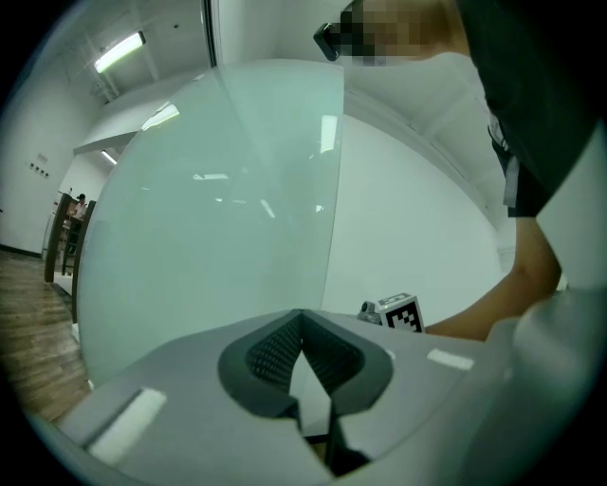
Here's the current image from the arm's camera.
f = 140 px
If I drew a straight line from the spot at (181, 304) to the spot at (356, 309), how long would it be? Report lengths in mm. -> The distance is about 766 millimeters.
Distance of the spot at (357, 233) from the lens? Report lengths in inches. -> About 26.5 inches.
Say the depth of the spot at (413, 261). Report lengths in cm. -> I'd say 69.0 centimeters.
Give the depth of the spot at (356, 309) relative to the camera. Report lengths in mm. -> 600 millimeters.
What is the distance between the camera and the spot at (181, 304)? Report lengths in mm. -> The spot at (181, 304) sits about 464 millimeters away.
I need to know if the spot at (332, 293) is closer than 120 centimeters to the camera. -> yes
